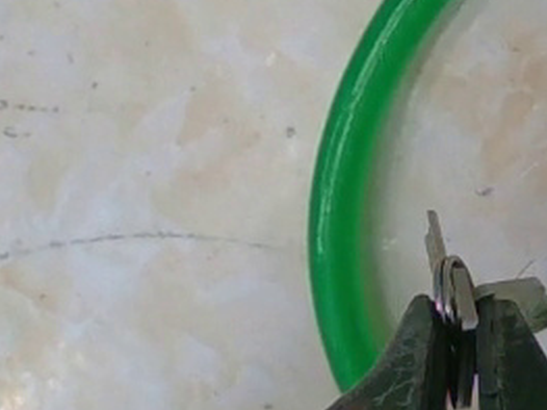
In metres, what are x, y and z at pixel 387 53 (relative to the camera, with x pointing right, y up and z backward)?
(0.026, 0.035, -0.205)

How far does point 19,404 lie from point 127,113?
0.293 feet

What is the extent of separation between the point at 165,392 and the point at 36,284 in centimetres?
4.6

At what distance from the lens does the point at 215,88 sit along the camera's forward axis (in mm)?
233

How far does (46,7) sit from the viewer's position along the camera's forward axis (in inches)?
9.77

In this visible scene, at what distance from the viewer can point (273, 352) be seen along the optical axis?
0.783 ft

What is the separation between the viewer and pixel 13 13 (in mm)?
252

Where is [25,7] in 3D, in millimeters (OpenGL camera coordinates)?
(-61, 51, -251)

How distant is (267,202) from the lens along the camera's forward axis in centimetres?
23.2

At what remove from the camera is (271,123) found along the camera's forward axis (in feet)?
0.750

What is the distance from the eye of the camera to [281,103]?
8.92 inches

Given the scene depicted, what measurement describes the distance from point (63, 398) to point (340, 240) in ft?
0.320

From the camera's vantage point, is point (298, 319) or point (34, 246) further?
point (34, 246)

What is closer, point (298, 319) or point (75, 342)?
point (298, 319)

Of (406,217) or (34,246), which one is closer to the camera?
(406,217)

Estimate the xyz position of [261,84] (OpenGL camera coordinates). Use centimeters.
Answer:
(-0.2, 3.0, -22.8)

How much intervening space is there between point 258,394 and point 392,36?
0.100 meters

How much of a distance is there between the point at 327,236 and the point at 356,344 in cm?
2.8

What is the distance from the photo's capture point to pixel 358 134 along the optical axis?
211 mm

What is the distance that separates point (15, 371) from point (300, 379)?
0.083 meters

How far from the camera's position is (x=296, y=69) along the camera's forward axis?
0.734 feet
